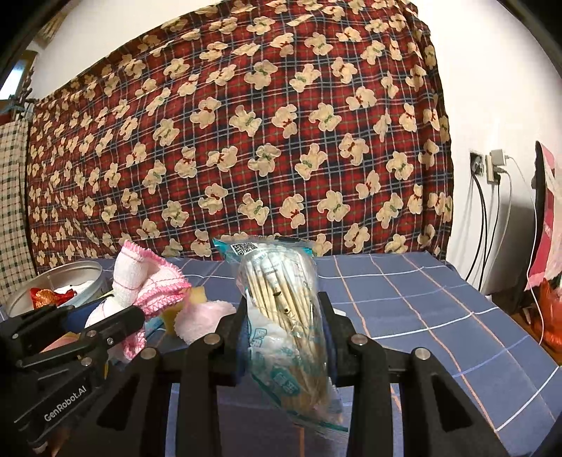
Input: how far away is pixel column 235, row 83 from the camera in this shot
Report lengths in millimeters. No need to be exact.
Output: 383
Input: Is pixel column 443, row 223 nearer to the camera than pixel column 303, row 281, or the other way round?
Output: pixel column 303, row 281
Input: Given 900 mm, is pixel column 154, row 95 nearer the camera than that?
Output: Yes
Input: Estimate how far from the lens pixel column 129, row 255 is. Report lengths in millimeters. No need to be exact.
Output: 124
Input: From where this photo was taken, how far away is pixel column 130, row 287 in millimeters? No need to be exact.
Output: 122
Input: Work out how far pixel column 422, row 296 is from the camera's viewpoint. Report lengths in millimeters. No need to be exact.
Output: 308
